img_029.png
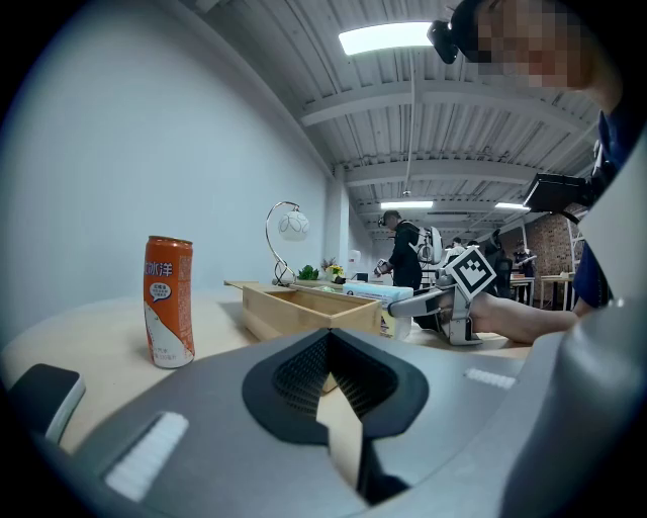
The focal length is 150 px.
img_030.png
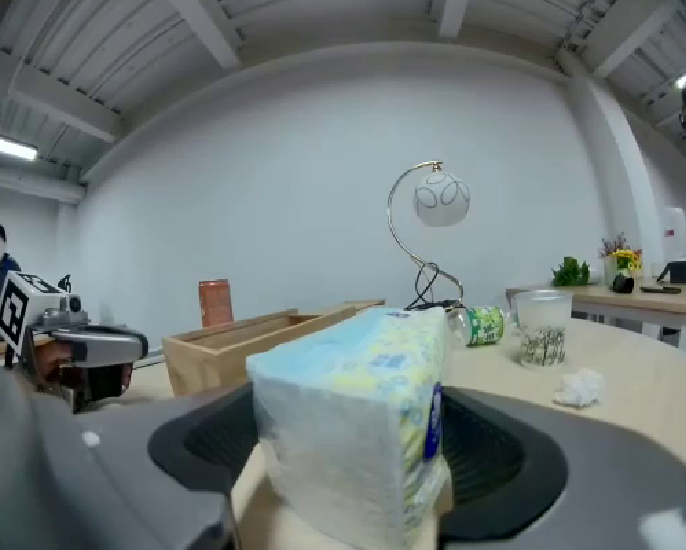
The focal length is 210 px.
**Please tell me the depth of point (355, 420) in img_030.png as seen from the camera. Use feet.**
Around 0.2 ft.

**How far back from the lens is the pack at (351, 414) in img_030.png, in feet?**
Around 0.2 ft.

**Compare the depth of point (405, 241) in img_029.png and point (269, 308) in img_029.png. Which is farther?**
Point (405, 241) in img_029.png, by depth.

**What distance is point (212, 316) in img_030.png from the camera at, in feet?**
Estimated at 1.1 ft.

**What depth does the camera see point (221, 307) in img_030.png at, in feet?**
Approximately 1.1 ft.

